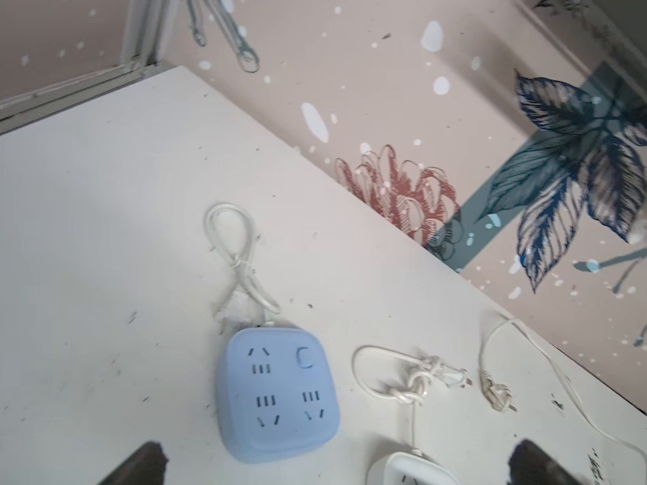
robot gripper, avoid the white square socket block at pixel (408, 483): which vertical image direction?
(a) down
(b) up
b
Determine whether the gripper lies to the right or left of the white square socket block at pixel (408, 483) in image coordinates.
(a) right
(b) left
b
